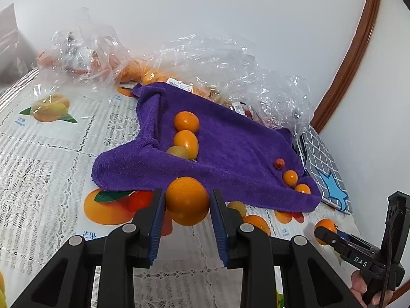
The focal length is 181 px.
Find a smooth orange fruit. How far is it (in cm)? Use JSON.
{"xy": [187, 200], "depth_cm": 10.8}
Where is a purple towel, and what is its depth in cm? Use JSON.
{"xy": [228, 146], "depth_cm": 31.3}
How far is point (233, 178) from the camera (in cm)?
19.7
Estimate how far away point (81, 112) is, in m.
0.220
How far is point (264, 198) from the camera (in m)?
0.221
